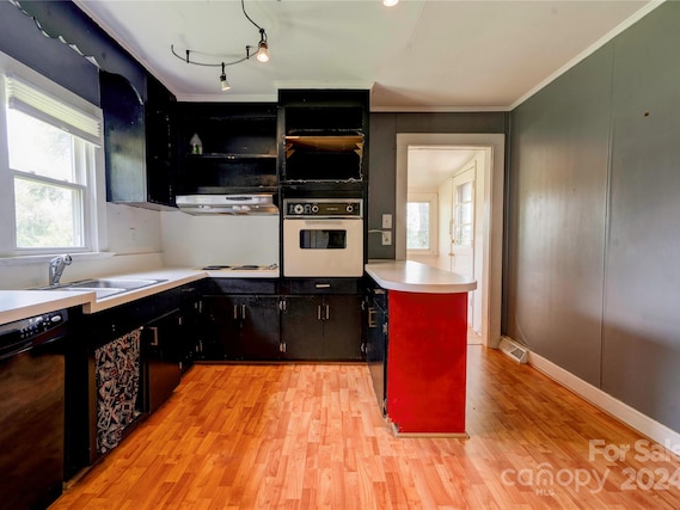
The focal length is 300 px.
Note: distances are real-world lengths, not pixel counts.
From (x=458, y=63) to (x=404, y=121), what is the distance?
87cm

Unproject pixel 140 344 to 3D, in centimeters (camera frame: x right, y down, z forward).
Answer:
(-121, 54, 179)

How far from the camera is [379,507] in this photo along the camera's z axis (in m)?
1.32

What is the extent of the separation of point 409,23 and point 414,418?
2.39 metres

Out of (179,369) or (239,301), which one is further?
(239,301)

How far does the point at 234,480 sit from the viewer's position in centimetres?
144

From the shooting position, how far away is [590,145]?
2253mm

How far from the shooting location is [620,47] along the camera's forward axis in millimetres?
2016

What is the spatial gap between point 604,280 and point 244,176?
122 inches

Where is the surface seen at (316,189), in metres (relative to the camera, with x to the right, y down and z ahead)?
(-0.22, -0.59, 2.73)

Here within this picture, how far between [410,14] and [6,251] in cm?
264

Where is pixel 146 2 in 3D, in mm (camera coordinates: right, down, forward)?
(-1097, -1422, 1677)

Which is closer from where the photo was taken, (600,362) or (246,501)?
(246,501)

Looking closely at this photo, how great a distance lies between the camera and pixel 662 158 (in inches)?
69.9

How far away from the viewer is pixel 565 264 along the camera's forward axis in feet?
8.15

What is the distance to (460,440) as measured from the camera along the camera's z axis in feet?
5.83

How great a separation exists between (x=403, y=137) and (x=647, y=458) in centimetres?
292

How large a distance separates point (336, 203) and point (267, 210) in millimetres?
740

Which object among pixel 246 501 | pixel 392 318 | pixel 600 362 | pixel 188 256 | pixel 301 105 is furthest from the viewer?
pixel 188 256

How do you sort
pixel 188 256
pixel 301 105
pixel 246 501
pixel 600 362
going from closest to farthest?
pixel 246 501 → pixel 600 362 → pixel 301 105 → pixel 188 256

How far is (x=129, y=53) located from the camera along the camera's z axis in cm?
215

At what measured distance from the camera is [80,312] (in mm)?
1373

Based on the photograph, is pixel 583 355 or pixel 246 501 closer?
pixel 246 501
